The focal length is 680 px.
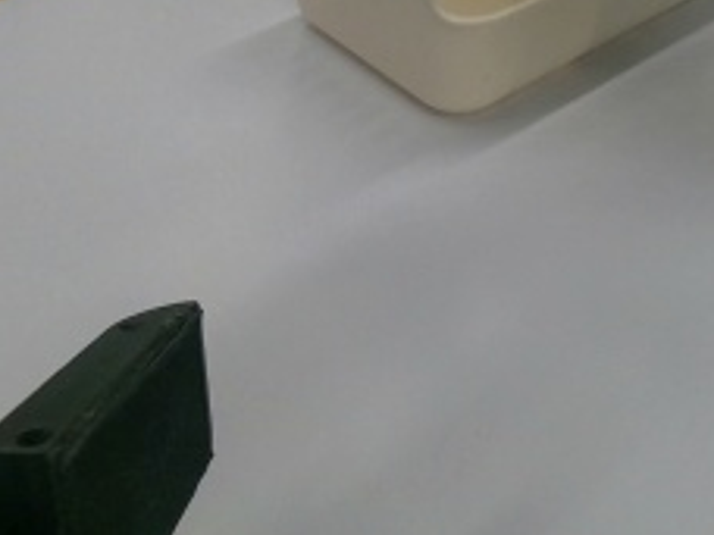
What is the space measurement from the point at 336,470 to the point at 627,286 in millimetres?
117

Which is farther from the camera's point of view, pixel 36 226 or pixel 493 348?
pixel 36 226

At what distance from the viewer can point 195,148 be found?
29.5cm

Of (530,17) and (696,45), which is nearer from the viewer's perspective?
(530,17)

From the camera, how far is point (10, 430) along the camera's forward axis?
0.226 ft

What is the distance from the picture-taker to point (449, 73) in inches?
10.75

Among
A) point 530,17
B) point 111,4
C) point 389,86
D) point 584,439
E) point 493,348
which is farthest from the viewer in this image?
point 111,4

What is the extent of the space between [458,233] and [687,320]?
0.085m

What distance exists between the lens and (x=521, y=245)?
0.802 feet

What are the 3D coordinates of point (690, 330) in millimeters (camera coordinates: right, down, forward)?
(109, 20, 214)

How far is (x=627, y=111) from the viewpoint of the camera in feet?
0.959

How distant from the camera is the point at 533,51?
0.923 feet

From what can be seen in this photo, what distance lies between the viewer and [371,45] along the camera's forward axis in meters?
0.304

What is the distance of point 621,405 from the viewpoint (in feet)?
0.650

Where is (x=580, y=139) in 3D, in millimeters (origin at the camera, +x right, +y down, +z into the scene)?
(94, -54, 282)

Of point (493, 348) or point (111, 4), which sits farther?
point (111, 4)

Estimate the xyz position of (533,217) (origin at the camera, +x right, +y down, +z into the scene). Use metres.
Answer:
(0.067, -0.019, 0.254)

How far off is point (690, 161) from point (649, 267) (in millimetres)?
64

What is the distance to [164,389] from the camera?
8.6 cm

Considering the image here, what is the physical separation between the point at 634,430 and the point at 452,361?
0.058m

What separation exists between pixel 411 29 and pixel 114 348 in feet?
0.717

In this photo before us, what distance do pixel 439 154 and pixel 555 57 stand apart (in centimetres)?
7.1

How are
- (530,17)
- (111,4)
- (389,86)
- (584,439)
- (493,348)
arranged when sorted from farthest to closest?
(111,4)
(389,86)
(530,17)
(493,348)
(584,439)
